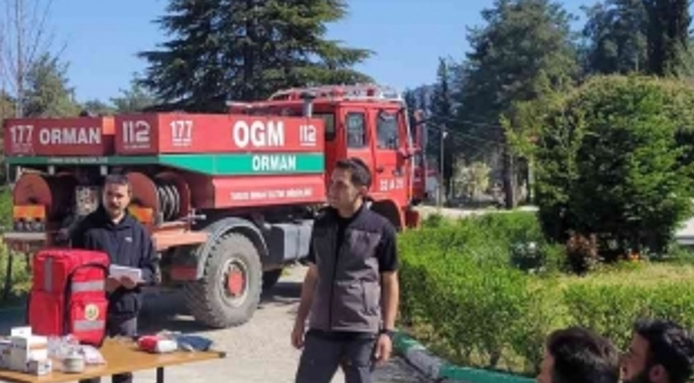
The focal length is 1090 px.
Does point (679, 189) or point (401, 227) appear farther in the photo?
point (679, 189)

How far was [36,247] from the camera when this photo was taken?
1111 centimetres

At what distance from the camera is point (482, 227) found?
1879cm

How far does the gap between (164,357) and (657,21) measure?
118 ft

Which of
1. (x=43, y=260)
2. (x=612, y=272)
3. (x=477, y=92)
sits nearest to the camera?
(x=43, y=260)

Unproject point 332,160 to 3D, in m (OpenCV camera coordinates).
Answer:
(-0.19, -0.39, 13.67)

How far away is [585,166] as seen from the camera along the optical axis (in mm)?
19420

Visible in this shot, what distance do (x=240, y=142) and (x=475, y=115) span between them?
54195 millimetres

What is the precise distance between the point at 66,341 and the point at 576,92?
1654cm

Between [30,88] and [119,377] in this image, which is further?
[30,88]

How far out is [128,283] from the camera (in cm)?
622

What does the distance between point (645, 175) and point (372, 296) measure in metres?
14.3

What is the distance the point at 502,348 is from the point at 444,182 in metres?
52.1

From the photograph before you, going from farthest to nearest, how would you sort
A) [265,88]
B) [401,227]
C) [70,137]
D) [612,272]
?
[265,88] > [612,272] > [401,227] > [70,137]

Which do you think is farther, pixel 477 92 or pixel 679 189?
pixel 477 92

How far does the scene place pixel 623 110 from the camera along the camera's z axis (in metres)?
19.2

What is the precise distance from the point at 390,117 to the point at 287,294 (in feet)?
9.78

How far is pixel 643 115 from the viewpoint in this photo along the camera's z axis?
754 inches

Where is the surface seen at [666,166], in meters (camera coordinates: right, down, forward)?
(5.37, -0.39, 19.43)

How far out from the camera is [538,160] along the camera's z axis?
2003 cm

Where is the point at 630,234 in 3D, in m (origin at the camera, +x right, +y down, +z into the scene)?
(4.86, 0.76, 19.63)

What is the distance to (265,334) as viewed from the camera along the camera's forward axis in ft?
38.2

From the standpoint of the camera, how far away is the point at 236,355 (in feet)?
34.2
